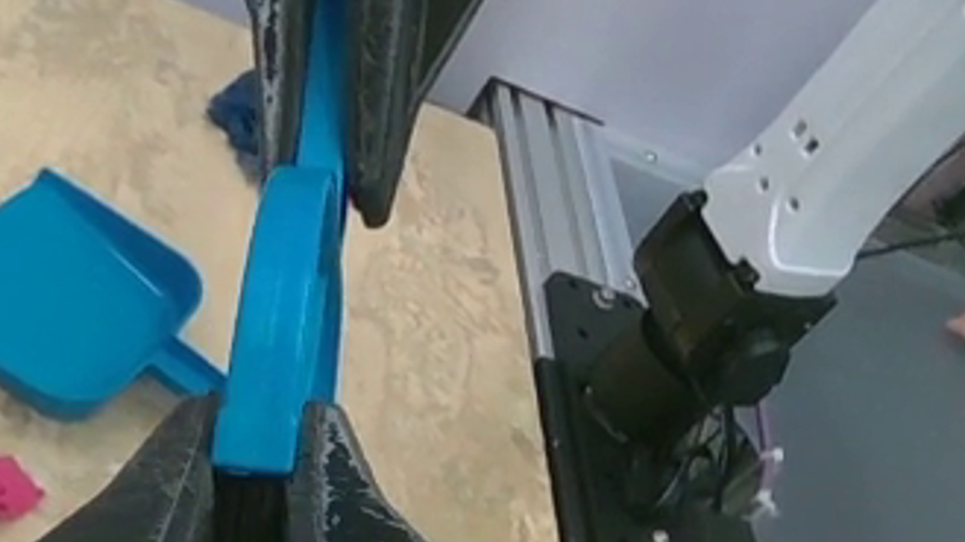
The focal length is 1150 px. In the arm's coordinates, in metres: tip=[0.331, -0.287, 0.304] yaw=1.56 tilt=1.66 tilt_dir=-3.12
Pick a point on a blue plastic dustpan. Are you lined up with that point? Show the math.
Blue plastic dustpan: at (57, 297)
Spot straight below the gripper: (258, 423)
Offset right in the image ~ 0.000 m
Offset up in the image ~ 0.280 m
Image right, in the arm's axes = (cos(yaw), sin(yaw)) = (cos(1.56), sin(1.56)) = (0.011, 1.000)
Image up, in the arm's axes = (-sin(yaw), cos(yaw)) = (-1.000, 0.011)
Move = offset right * image right + offset up * image up = 0.000 * (0.011, 1.000) + 0.280 * (-1.000, 0.011) = (-0.280, 0.003) m
New position = tip + move = (0.331, -0.287) + (-0.280, 0.003) = (0.051, -0.284) m
Length of the move = sqrt((-0.280)**2 + 0.003**2) = 0.280 m
Lined up (within 0.02 m)? 0.280 >= 0.02, so no
